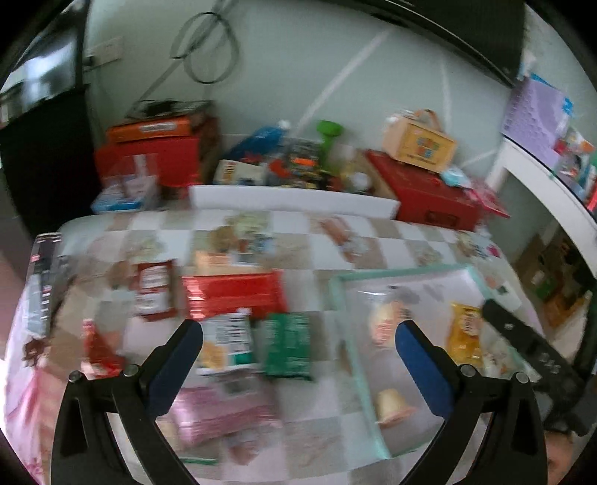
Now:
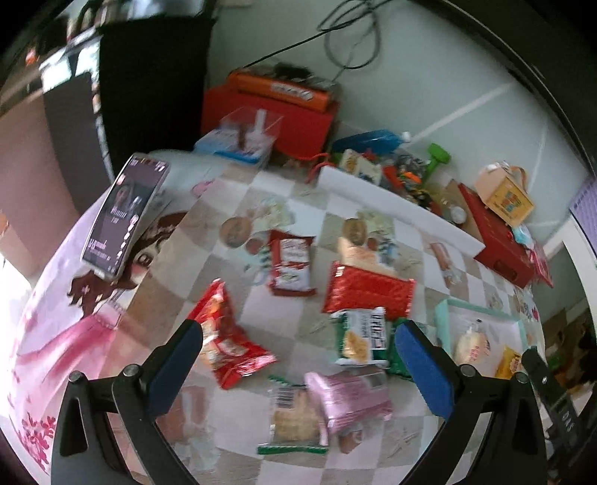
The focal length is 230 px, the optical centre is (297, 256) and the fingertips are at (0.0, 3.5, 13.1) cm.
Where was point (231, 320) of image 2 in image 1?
[106, 349]
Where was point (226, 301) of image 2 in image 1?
[96, 334]
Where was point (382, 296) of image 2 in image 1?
[244, 296]
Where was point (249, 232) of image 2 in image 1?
[126, 272]
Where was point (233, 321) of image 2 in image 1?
[109, 350]
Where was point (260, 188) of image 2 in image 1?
[135, 230]
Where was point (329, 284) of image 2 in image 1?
[184, 299]
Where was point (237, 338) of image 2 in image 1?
[109, 363]
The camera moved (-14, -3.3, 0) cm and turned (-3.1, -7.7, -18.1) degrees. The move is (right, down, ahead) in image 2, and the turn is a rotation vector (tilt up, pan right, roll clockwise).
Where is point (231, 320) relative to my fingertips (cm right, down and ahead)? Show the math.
Match in image 1: (106, 349)
Lens distortion: too large to triangulate
Depth ≈ 19.0 cm
Right of the camera ≈ -5.8 cm
Down from the camera ≈ 5.6 cm
From the fingertips = (right, down, depth) - fingertips = (-5.8, 5.6, 19.0) - (0.0, 3.5, 13.1) = (-5.8, 2.1, 5.9) cm
Would the fingertips close on that exact spot? no
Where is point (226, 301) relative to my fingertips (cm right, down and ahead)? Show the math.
Match in image 1: (96, 334)
Lens distortion: too large to triangulate
Depth ≈ 18.7 cm
Right of the camera ≈ -6.0 cm
Down from the camera ≈ 3.8 cm
From the fingertips = (right, down, depth) - fingertips = (-6.0, 3.8, 18.7) - (0.0, 3.5, 13.1) = (-6.0, 0.3, 5.6) cm
Would the fingertips close on that exact spot? no
